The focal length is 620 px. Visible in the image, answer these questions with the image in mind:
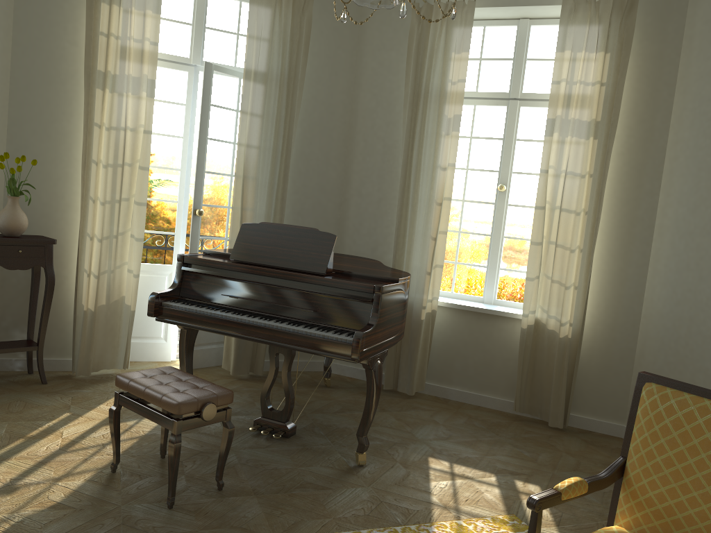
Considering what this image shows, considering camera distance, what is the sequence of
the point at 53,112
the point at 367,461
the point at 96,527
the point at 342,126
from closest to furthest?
the point at 96,527 → the point at 367,461 → the point at 53,112 → the point at 342,126

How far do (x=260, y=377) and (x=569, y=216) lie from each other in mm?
2974

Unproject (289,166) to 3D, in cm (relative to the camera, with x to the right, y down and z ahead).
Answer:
(-57, -87, 538)

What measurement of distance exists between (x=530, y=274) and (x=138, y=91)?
3.48 m

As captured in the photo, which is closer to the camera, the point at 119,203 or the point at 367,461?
the point at 367,461

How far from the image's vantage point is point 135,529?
2866 mm

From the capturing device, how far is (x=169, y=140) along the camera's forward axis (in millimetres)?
5499

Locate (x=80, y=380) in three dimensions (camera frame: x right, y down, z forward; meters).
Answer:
(-2.19, 0.91, 4.91)

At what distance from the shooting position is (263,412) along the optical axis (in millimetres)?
4262

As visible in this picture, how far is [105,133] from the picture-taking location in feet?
15.8

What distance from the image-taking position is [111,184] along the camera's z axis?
4.90 metres

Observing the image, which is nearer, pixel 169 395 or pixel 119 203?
pixel 169 395

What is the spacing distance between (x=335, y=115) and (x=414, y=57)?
2.97ft

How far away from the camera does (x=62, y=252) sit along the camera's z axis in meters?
5.01

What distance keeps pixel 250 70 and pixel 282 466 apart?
326 cm

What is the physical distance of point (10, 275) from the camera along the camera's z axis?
4890mm

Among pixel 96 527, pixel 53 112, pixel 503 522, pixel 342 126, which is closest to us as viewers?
pixel 96 527

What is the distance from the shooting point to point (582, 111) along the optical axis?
4.77 m

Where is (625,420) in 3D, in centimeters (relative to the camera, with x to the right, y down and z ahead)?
(216, 124, 493)

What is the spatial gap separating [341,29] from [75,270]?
3.14m

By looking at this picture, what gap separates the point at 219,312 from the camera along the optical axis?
388cm

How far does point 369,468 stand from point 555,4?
12.8ft
